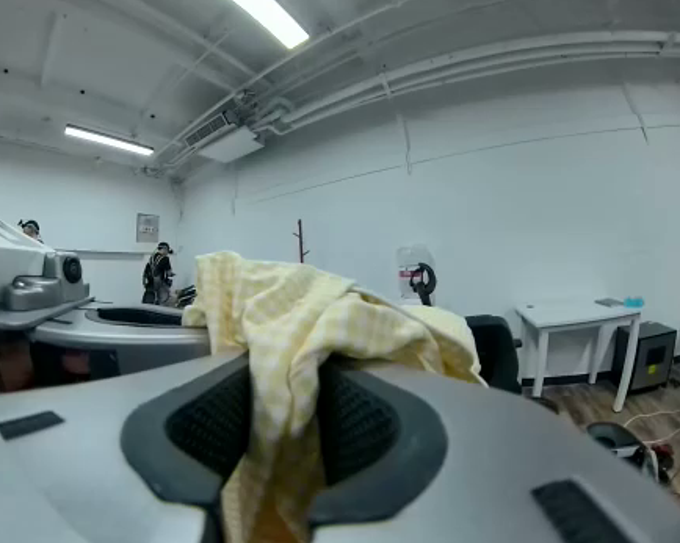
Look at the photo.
**Question:** What distance separates the spot at pixel [234, 41] from the camera?
A) 4.36 metres B) 1.53 metres C) 2.58 metres D) 0.90 metres
**Answer:** B) 1.53 metres

**Question:** Where along the depth axis is the spot at pixel [466, 287], counting from the camera?
A) 3.69 metres B) 2.07 metres C) 6.57 metres D) 11.71 metres
**Answer:** B) 2.07 metres

**Question:** I want to know how far the spot at pixel [292, 147] is from the camera.
A) 1.32 metres B) 2.80 metres
**Answer:** B) 2.80 metres

**Question:** Looking at this photo, is the spot at pixel [97, 208] or the spot at pixel [502, 221] farther from where the picture was taken?
A) the spot at pixel [97, 208] B) the spot at pixel [502, 221]
**Answer:** A) the spot at pixel [97, 208]

**Question:** So how far is the spot at pixel [502, 221] from the spot at pixel [466, 287]?
A) 1.21 metres B) 0.65 metres
**Answer:** B) 0.65 metres

**Question:** So is the spot at pixel [132, 64] further from the camera than 0.81 metres, would you say?
A) Yes B) No
**Answer:** A) Yes

**Question:** Tell me how far into the scene the spot at pixel [165, 143] sits, measured from the camera.
A) 4.40 metres B) 1.62 metres C) 2.67 metres
**Answer:** C) 2.67 metres

